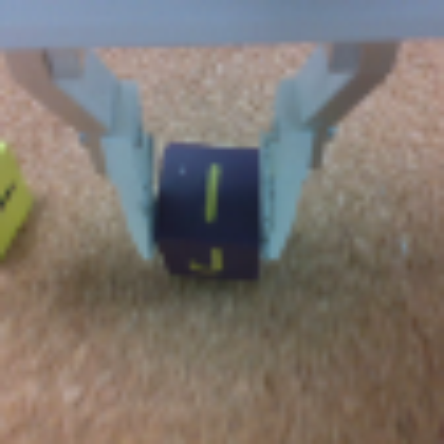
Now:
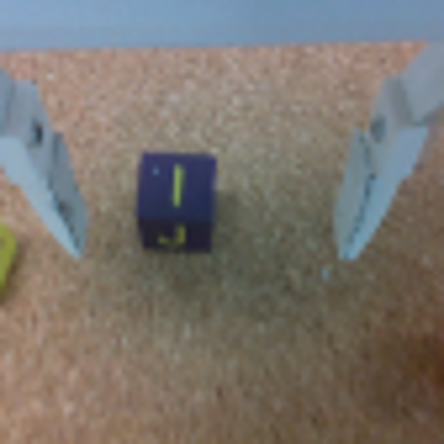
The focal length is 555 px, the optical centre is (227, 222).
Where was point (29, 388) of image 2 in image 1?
[25, 366]
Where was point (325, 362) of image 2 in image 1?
[409, 350]
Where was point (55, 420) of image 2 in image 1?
[53, 406]
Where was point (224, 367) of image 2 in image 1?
[274, 351]
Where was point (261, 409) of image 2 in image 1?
[325, 406]
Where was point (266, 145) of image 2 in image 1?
hidden
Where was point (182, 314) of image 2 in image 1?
[221, 287]
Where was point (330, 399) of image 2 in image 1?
[419, 397]
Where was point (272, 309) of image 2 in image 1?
[336, 285]
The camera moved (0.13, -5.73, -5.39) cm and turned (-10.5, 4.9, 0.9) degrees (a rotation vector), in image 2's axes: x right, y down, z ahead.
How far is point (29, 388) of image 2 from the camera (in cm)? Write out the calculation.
In image 1: (25, 366)
Lens distortion: small
Without the rotation = (25, 366) rotated by (10.5, -4.9, -0.9) degrees = (-22, 268)
Shift in y = 268 - 388 = -120 px
Pixels from centre = 268 - 222 = 46 px
Depth = (focal length * move down - pixels from centre * move ahead) / shift = (555 * (-5.73) - 46 * (-5.39)) / (-120) = (-3180.15 - (-247.94)) / (-120) = -2932.21 / (-120) = 24.4 cm
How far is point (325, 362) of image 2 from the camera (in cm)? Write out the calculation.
In image 1: (409, 350)
Lens distortion: small
Without the rotation = (409, 350) rotated by (10.5, -4.9, -0.9) degrees = (355, 242)
Shift in y = 242 - 362 = -120 px
Pixels from centre = 242 - 222 = 20 px
Depth = (focal length * move down - pixels from centre * move ahead) / shift = (555 * (-5.73) - 20 * (-5.39)) / (-120) = (-3180.15 - (-107.8)) / (-120) = -3072.35 / (-120) = 25.6 cm
